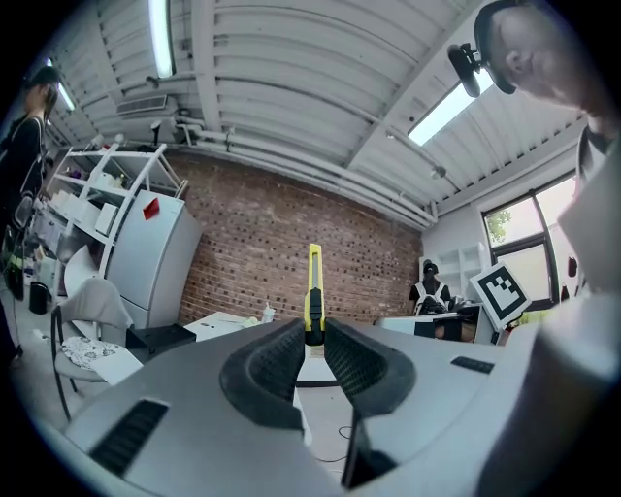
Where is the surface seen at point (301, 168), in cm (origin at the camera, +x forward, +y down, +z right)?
(167.7, -95.6, -14.8)

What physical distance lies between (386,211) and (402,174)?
2.056ft

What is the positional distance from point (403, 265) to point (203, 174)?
3198mm

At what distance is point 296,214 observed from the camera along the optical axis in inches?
70.45

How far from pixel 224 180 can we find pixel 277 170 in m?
0.699

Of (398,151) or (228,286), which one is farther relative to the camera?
(398,151)

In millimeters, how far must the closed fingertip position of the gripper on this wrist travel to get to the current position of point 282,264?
1525

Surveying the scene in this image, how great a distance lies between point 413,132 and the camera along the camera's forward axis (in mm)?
967

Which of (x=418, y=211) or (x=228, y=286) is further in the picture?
(x=418, y=211)

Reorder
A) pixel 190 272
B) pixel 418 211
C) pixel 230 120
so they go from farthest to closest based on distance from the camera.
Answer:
pixel 418 211, pixel 230 120, pixel 190 272

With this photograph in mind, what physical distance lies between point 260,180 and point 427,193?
2.611 metres

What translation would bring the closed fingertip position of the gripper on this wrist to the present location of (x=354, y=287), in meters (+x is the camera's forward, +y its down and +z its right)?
(1.681, 0.479, 0.518)

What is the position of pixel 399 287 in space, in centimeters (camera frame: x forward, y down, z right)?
(203.2, 64.6, 132.5)

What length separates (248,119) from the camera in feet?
4.679

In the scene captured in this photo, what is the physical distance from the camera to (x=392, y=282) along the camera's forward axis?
200.8cm

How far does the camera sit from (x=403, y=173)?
1.812 m

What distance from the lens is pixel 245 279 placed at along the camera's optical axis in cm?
142.2

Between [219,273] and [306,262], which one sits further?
[306,262]

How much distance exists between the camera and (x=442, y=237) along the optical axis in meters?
2.048

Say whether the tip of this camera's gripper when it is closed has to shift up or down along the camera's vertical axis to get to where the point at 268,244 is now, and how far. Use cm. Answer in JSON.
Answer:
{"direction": "up", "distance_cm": 7.5}

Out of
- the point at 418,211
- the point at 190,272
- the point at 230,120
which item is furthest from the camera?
the point at 418,211

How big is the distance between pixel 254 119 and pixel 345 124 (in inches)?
44.24

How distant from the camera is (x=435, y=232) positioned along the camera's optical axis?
2.235 meters

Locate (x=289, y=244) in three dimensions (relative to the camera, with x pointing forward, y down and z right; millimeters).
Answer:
(1669, -22, -272)

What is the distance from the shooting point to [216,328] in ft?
2.455

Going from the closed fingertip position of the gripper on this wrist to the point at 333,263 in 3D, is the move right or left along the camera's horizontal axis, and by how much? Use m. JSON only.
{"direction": "right", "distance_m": 0.237}

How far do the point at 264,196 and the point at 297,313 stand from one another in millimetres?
1425
